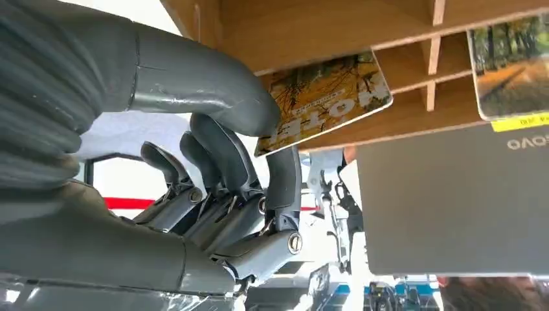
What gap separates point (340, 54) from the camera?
0.12m

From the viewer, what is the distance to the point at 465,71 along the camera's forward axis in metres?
0.12

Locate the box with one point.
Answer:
(311, 32)

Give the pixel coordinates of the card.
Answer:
[322, 100]

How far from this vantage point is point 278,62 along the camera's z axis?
0.405 feet
